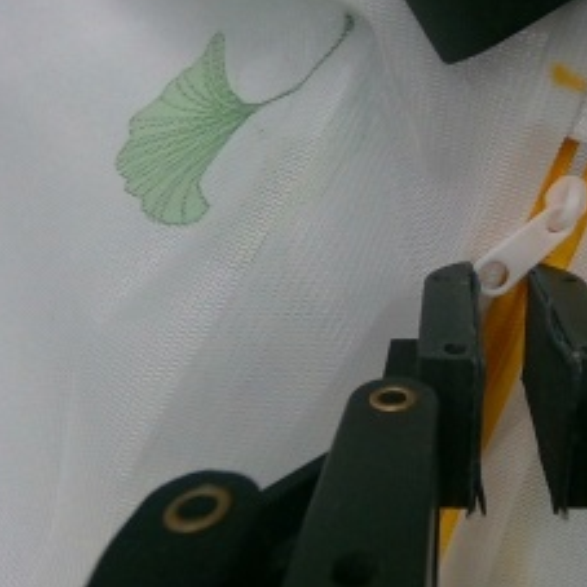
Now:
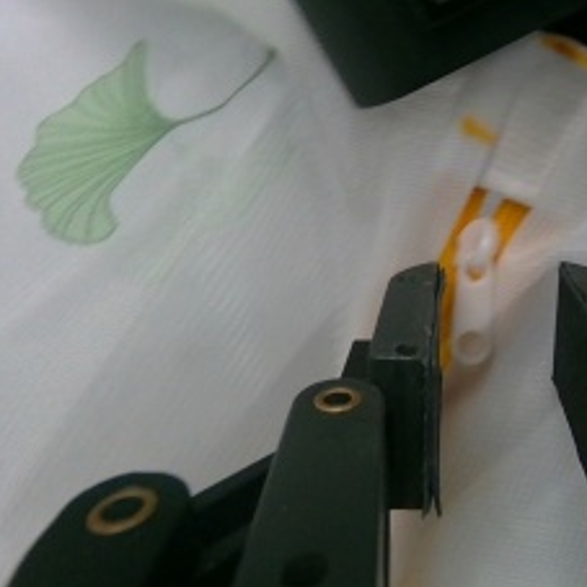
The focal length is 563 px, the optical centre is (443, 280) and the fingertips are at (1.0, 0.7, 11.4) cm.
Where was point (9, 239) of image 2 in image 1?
[111, 228]
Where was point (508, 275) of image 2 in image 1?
out of view
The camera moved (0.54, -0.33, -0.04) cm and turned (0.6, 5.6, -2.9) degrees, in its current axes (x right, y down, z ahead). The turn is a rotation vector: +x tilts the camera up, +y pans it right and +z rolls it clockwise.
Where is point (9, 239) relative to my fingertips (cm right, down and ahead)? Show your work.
Match in image 1: (111, 228)
Lens distortion: too large to triangulate
Estimated depth ≈ 14.4 cm
Right of the camera = (x - centre x) * depth / focal length = (9 - 443) * 14.4 / 563 = -11.1 cm
Down from the camera = (y - centre y) * depth / focal length = (239 - 280) * 14.4 / 563 = -1.0 cm
Offset = (right, down, depth) - fingertips = (-11.1, -1.0, 14.4) - (1.0, 0.7, 11.4) = (-12.1, -1.7, 3.0) cm
Between the fingers? no
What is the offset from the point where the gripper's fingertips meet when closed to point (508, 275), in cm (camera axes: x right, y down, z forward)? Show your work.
Match in image 1: out of view, so can't triangulate
Estimated depth ≈ 11.3 cm
Right of the camera = (x - centre x) * depth / focal length = (508 - 443) * 11.3 / 563 = 1.3 cm
Down from the camera = (y - centre y) * depth / focal length = (275 - 280) * 11.3 / 563 = -0.1 cm
Offset = (right, down, depth) - fingertips = (1.3, -0.1, 11.3) - (1.0, 0.7, 11.4) = (0.3, -0.8, -0.1) cm
Between the fingers? yes
